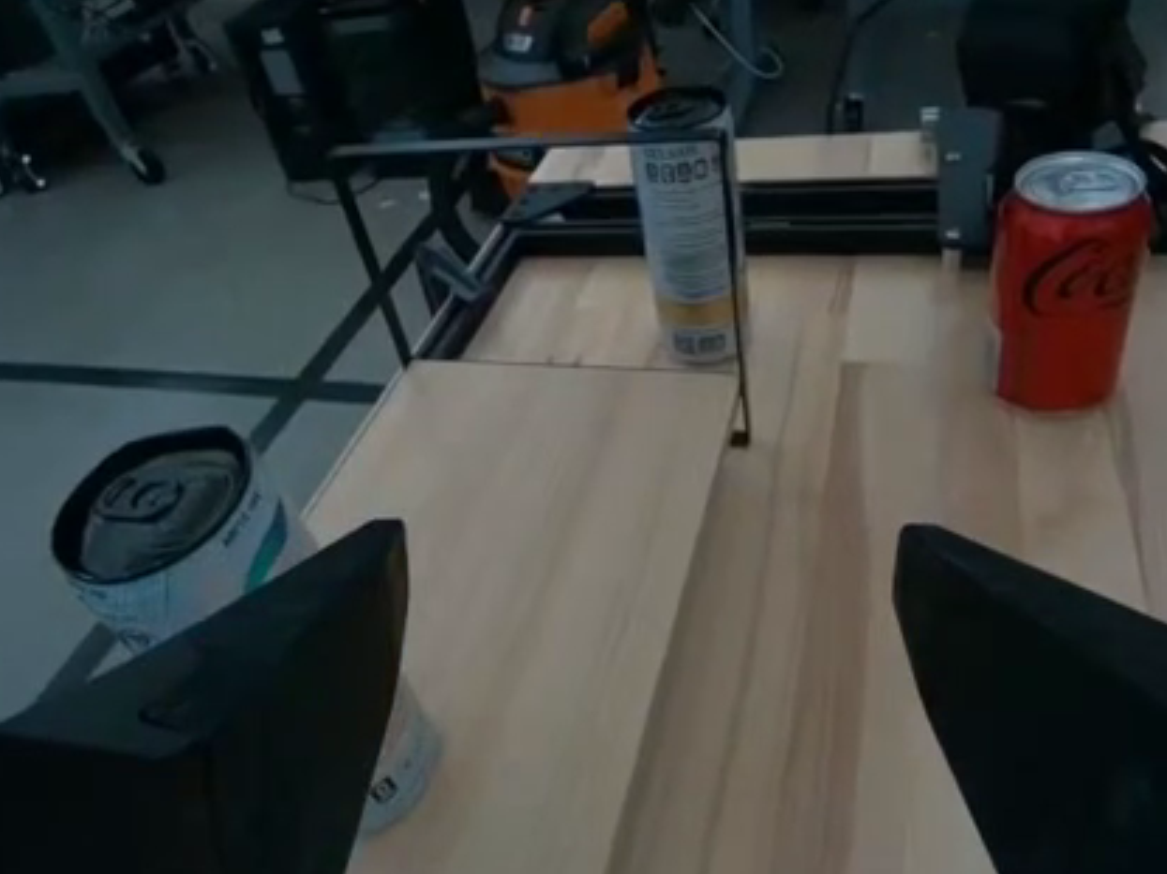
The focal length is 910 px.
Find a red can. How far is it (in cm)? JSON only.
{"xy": [1078, 214], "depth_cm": 40.2}
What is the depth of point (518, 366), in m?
0.519
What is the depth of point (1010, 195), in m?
0.427
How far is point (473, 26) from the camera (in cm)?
323.6
